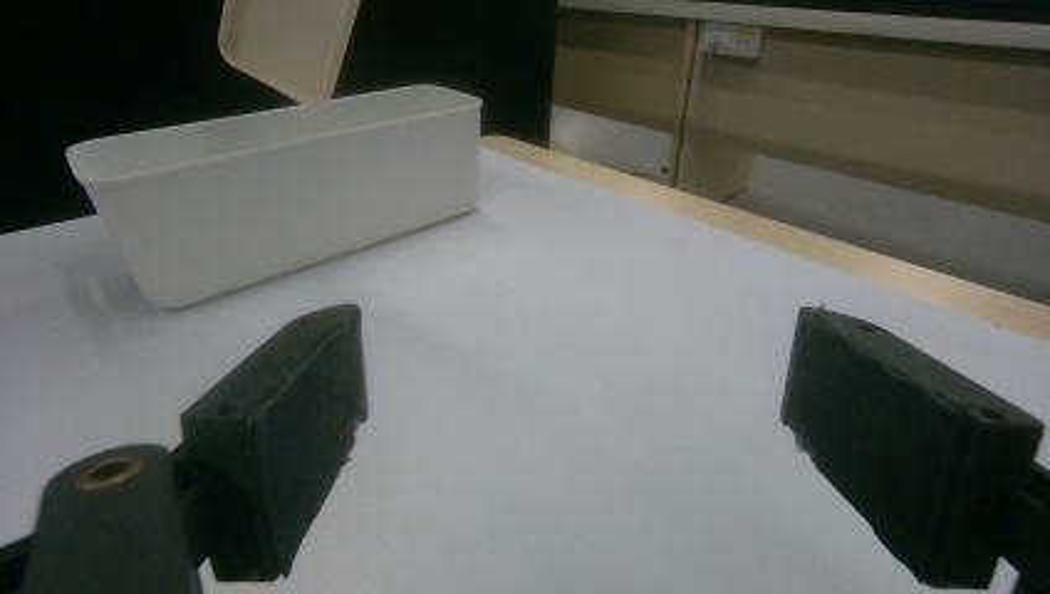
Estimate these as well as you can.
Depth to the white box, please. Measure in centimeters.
35.4 centimeters
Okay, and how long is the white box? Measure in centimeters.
25.4 centimeters
